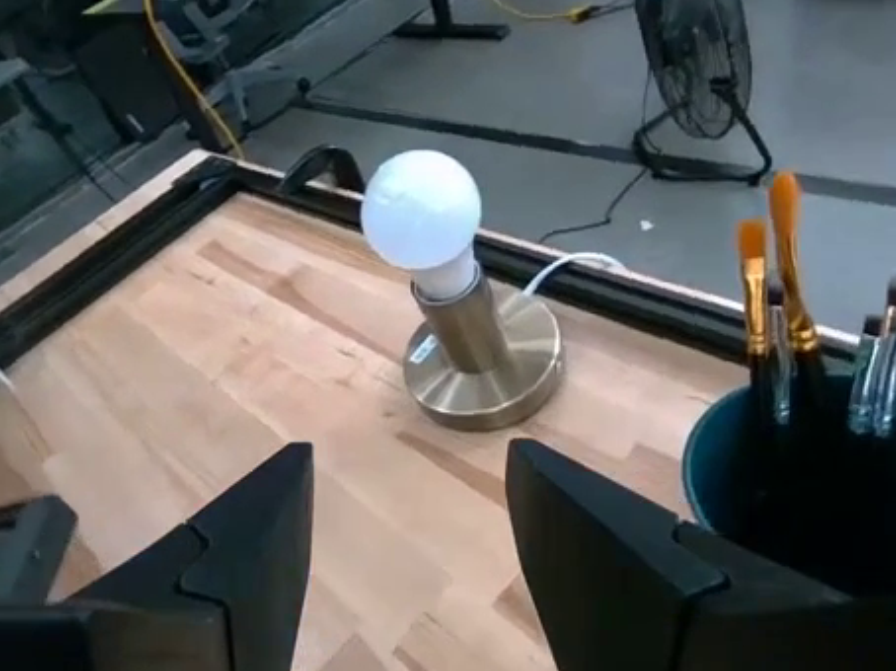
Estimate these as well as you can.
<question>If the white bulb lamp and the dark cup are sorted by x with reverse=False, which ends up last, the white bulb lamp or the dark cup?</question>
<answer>the dark cup</answer>
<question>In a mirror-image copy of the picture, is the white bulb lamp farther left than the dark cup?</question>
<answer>no</answer>
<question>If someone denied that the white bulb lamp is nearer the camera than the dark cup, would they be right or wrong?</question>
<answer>right</answer>
